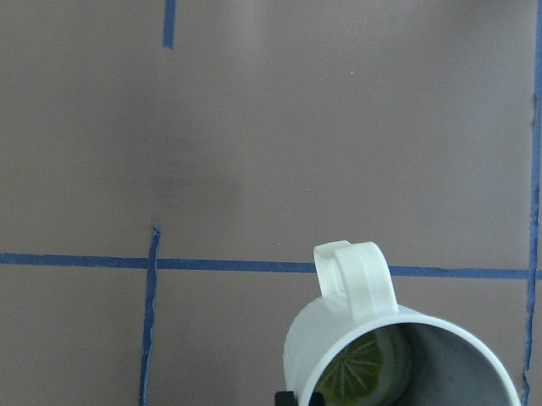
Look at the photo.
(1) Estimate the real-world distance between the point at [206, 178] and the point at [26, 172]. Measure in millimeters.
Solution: 164 millimeters
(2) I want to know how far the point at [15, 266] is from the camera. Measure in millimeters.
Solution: 361 millimeters
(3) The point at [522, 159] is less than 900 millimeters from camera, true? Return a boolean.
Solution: true
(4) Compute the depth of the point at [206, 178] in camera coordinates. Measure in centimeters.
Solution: 38.4 centimeters
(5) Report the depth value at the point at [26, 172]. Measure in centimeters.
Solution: 36.3 centimeters
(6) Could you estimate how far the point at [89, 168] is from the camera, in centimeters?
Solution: 37.0 centimeters
